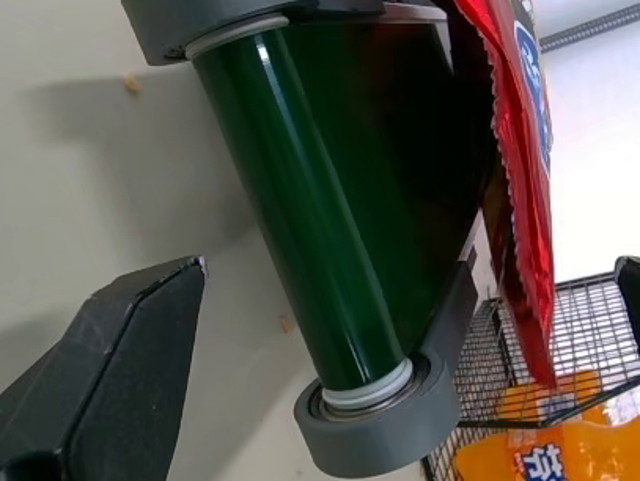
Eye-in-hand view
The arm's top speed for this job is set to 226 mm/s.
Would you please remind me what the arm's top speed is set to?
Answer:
226 mm/s
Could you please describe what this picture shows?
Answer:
A shiny dark green roller held between grey end pieces is seen close up between black gripper fingers, with a shiny red packet beside it and orange bottles in a wire basket below.
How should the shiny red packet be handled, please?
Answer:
Hold it gently so that the packet isn't crushed or torn.
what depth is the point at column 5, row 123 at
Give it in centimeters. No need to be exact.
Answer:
15 centimetres
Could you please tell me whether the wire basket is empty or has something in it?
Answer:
It has something in it.
